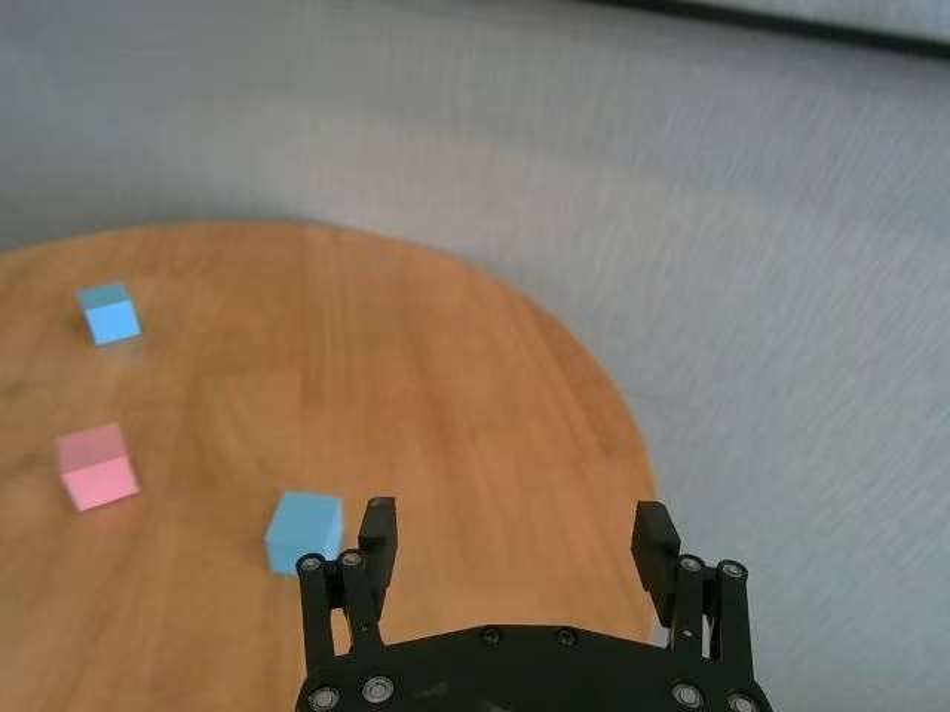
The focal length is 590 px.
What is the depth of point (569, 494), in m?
0.36
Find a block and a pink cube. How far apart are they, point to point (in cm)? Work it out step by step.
Block: at (308, 519), depth ≈ 29.4 cm
Pink cube: at (97, 473), depth ≈ 30.7 cm
Gap across the image ≈ 11.8 cm
Depth gap = 30.7 - 29.4 = 1.3 cm
Total distance = sqrt(gap across the image^2 + depth gap^2) = sqrt(11.8^2 + 1.3^2) = 11.9 cm
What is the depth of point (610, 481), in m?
0.38
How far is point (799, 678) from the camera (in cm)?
83.4
